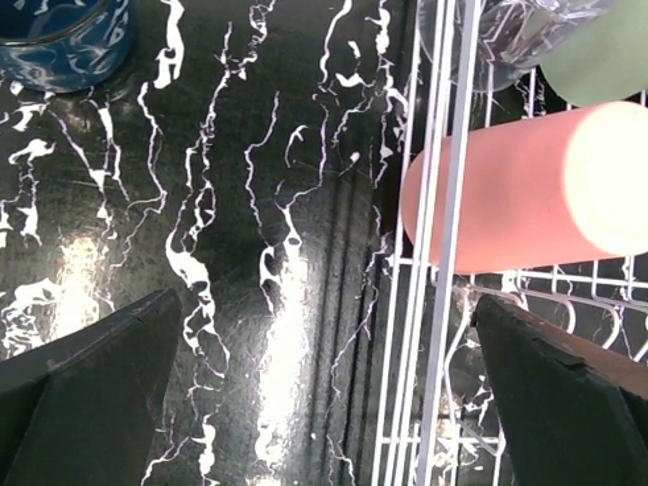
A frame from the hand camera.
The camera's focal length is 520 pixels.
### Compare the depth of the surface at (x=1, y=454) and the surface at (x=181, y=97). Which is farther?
surface at (x=181, y=97)

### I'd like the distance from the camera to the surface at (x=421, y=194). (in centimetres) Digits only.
26.3

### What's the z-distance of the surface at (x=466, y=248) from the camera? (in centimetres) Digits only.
26.0

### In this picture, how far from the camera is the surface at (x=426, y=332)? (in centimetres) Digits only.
33.3

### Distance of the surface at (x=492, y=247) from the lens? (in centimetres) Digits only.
24.1

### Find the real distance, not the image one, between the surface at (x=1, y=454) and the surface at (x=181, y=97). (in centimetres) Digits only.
25.7

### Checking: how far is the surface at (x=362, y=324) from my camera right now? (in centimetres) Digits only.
32.6

